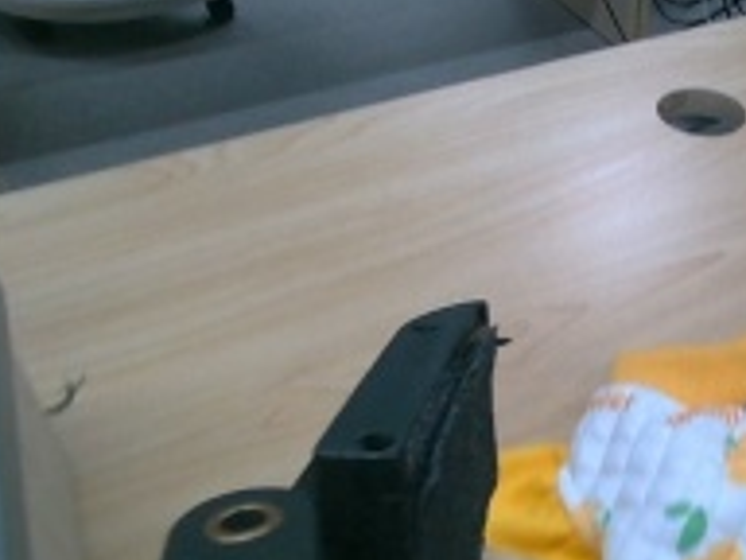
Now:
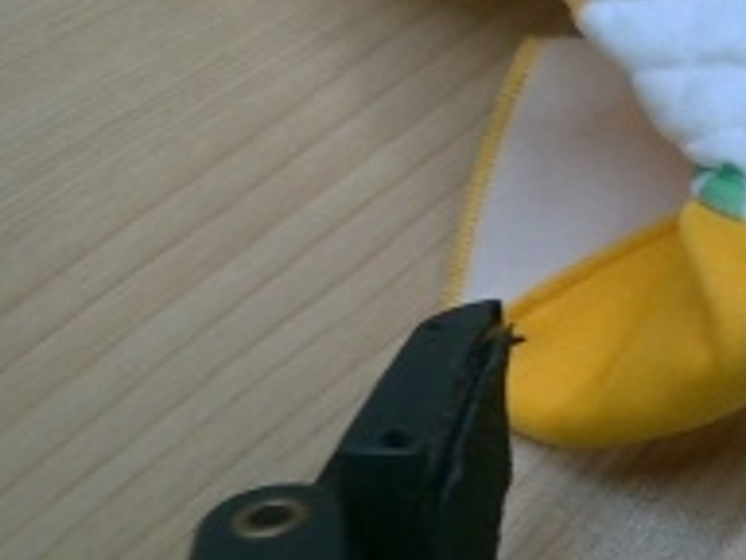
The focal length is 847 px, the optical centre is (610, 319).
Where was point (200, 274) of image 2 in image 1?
out of view
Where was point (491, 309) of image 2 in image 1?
on the gripper
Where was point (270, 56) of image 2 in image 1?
out of view
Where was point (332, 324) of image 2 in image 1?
out of view
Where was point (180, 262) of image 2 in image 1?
out of view
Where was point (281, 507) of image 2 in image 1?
on the gripper
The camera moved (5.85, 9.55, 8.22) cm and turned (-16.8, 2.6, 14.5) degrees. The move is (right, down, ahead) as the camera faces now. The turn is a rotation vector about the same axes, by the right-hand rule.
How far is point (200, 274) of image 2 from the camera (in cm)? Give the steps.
Match in image 1: out of view, so can't triangulate
Estimated depth ≈ 15.0 cm
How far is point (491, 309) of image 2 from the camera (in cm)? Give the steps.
Match in image 1: it moves with the camera, so can't triangulate
Estimated depth ≈ 9.6 cm
